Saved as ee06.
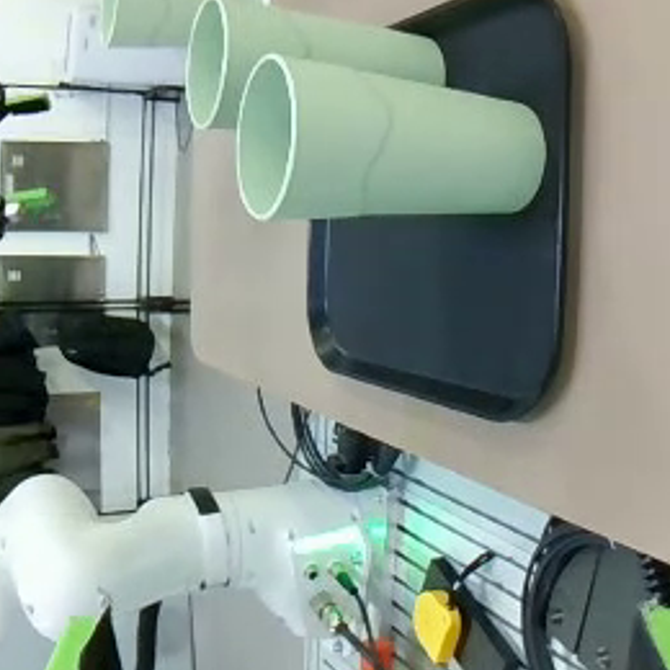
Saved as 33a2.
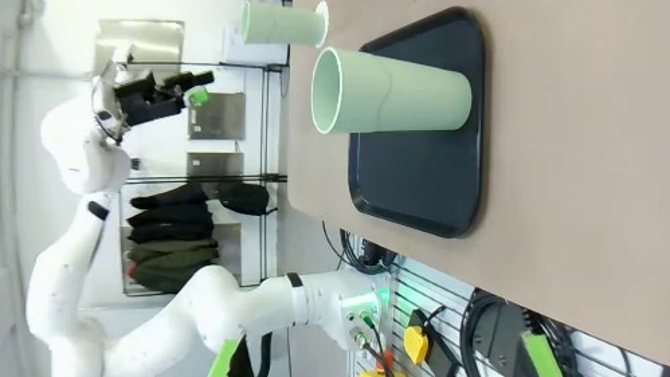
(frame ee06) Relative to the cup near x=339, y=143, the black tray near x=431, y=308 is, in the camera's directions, 0.06 m right, 0.07 m down and 0.19 m forward.
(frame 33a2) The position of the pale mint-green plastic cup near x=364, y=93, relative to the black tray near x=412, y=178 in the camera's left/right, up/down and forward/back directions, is 0.06 m left, 0.07 m up and 0.19 m back.
